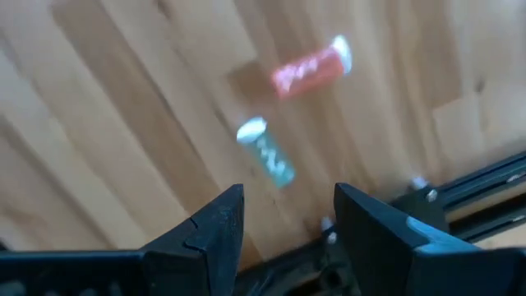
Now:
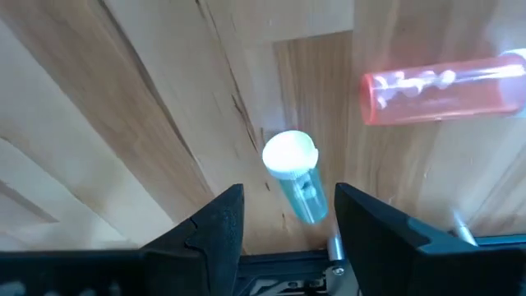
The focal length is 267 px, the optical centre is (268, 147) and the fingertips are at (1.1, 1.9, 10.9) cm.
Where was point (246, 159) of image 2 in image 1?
[231, 150]
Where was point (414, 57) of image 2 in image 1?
[291, 52]
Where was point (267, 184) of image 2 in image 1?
[252, 170]
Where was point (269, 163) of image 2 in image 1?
[243, 144]
